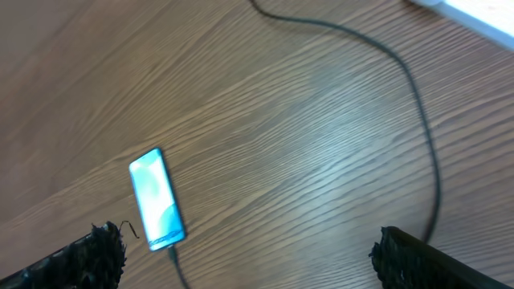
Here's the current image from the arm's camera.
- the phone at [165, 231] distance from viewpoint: 419mm
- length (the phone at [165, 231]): 156mm
